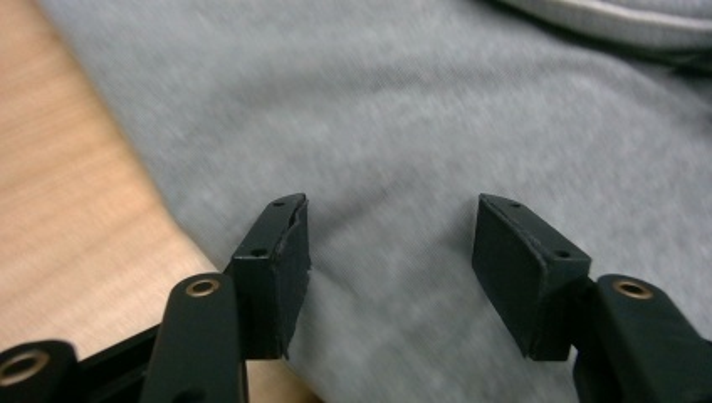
Prompt: Is pixel 237,279 farther from the camera than pixel 318,259? Answer yes or no.
Response: no

Prompt: Estimate depth: pixel 447,316. [cm] Answer in a sentence.
Response: The camera is 9.3 centimetres from pixel 447,316.

Prompt: Pixel 546,155 is how far from the camera, in cm? Answer in a sentence.
Response: Pixel 546,155 sits about 11.6 centimetres away.

Prompt: How far from the camera would you say pixel 188,113 is, in cm? Answer in a sentence.
Response: It's 11.6 centimetres away.

